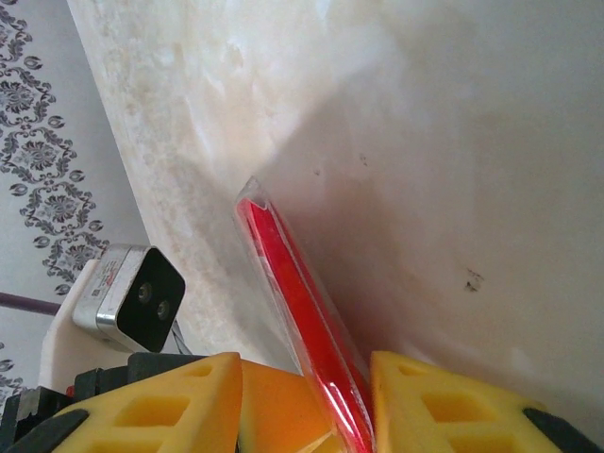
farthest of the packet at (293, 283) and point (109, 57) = Point (109, 57)
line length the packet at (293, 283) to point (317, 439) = 49 millimeters
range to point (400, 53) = 75 millimeters
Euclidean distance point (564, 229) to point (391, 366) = 43 millimeters
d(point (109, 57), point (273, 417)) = 288 millimeters
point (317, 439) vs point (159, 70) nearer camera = Point (317, 439)
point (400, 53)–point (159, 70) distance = 162 millimeters
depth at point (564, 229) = 61 millimeters
